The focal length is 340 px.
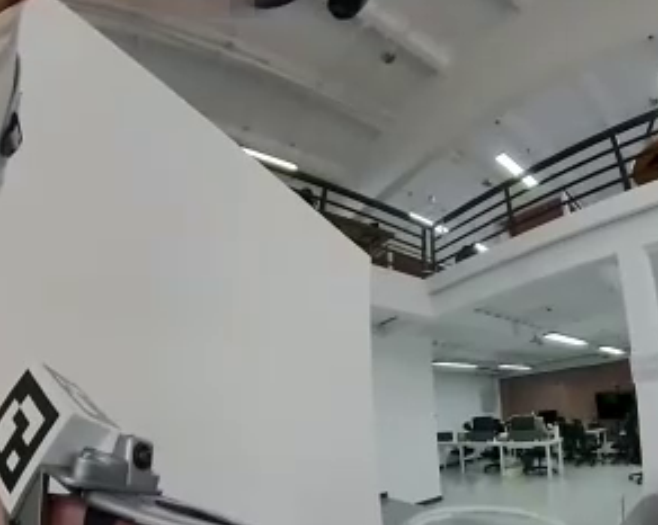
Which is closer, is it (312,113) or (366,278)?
(366,278)

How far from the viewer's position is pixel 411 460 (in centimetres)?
446.0

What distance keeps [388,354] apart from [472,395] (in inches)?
88.21

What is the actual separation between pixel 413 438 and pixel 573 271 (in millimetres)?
3531

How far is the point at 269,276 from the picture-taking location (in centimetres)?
158.0

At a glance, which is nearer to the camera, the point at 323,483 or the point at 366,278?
the point at 323,483

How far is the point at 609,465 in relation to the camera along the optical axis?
13.840ft

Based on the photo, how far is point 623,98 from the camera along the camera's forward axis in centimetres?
408.6

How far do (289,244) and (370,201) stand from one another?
9.485ft

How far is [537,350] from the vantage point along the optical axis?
17.709 ft

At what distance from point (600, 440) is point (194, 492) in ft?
23.759

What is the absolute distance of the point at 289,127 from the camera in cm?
691.8

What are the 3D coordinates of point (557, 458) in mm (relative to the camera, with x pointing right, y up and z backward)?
(4200, -3663, -4726)

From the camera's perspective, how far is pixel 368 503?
133.7 centimetres

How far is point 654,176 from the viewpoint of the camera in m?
2.283

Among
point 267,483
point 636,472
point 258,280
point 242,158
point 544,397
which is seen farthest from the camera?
point 544,397

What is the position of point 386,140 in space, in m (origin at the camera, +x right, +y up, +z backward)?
(0.931, 2.249, -6.529)

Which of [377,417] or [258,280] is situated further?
[377,417]

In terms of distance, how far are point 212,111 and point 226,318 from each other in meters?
6.281

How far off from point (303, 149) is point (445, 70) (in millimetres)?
3123

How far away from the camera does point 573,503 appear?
2851 millimetres

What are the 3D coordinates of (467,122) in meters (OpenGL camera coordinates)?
(1.760, 2.062, -4.679)

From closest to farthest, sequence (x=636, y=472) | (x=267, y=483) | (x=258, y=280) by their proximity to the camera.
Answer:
(x=267, y=483) → (x=258, y=280) → (x=636, y=472)
